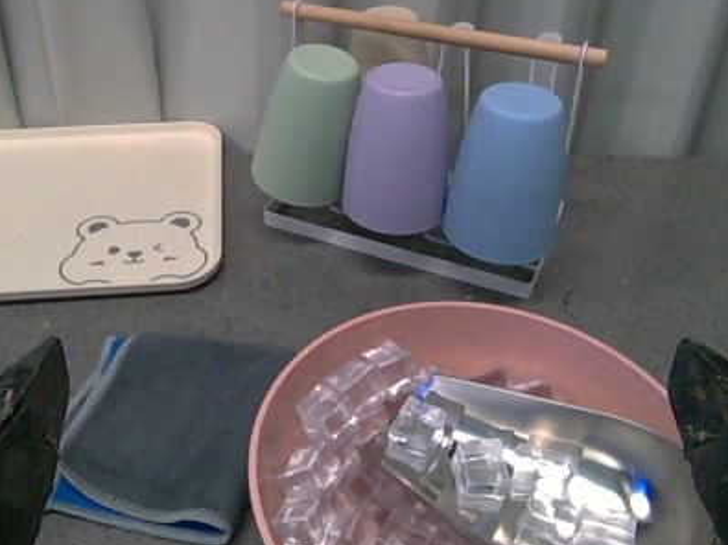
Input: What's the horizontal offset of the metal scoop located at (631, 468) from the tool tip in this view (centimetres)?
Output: right: 13.3 centimetres
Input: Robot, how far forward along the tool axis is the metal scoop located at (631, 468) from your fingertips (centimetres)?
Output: 13.2 centimetres
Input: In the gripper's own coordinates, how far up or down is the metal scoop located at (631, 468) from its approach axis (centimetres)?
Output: down: 18.4 centimetres
